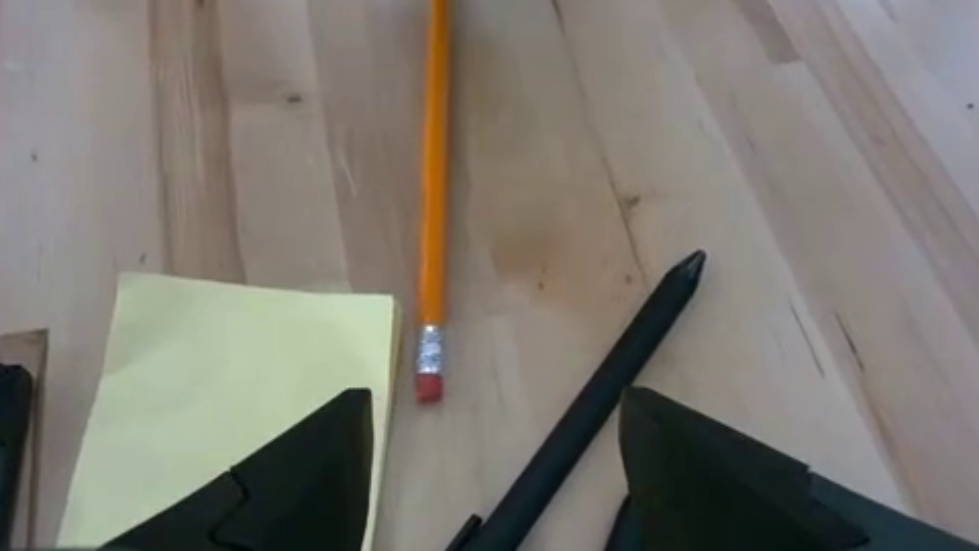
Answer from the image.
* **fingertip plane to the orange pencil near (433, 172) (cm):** 12.0
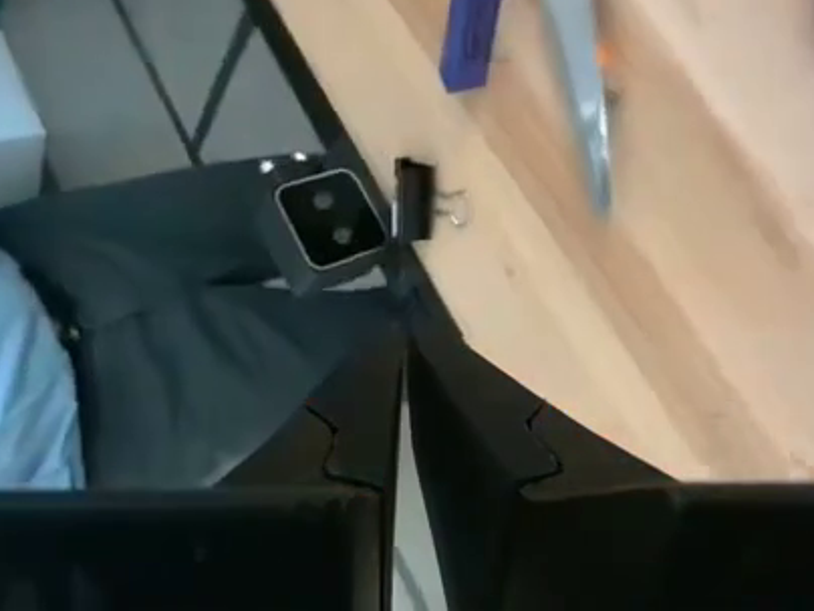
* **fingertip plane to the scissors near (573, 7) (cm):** 12.6
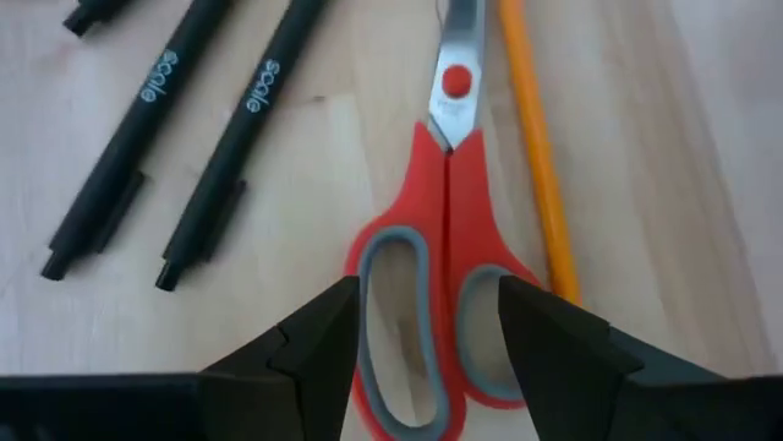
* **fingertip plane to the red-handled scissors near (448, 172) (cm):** 3.4
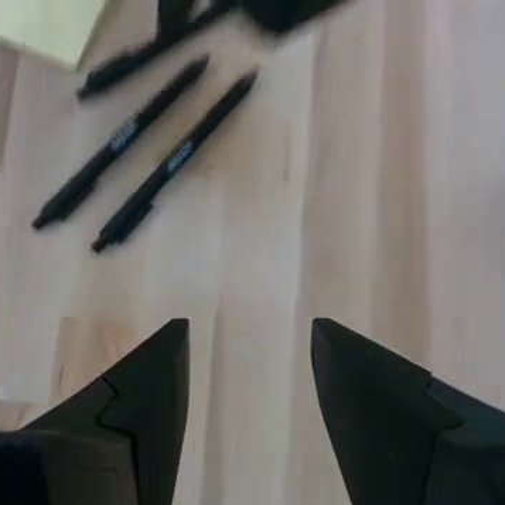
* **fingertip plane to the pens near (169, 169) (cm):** 16.8
